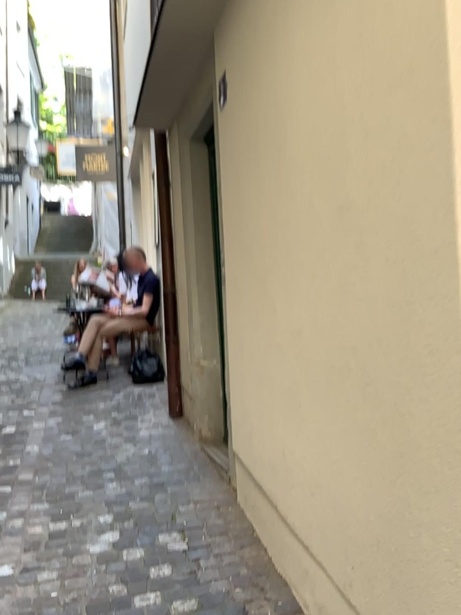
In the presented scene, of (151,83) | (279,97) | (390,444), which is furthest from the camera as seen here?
(151,83)

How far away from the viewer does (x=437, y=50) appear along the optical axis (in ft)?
4.64

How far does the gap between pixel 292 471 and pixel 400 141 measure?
4.64 ft

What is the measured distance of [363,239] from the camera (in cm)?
185

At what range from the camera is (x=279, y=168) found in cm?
262

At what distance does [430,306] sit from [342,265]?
54 cm

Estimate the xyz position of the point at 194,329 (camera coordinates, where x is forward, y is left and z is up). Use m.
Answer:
(4.96, 0.24, -0.15)

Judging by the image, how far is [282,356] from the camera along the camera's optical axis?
268 centimetres

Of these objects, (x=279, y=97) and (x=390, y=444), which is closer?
(x=390, y=444)

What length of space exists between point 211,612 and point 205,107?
2.94m

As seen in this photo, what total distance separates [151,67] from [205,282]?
4.60 feet

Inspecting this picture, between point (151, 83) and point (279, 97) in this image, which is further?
point (151, 83)

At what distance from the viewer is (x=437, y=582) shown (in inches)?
59.9

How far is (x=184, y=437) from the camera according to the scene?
4954 millimetres

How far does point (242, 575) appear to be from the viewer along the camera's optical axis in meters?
2.84

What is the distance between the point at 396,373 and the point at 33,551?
2.13 meters

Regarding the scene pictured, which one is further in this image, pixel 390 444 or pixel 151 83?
pixel 151 83

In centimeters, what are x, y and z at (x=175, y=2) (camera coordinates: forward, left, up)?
(348, 27, 148)

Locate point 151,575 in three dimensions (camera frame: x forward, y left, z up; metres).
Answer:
(2.88, 0.31, -1.05)

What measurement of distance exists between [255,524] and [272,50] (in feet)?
6.50

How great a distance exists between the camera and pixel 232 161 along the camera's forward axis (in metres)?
3.40

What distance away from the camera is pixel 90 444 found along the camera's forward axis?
15.9 feet

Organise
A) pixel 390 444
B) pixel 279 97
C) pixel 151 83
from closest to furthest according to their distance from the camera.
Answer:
pixel 390 444, pixel 279 97, pixel 151 83
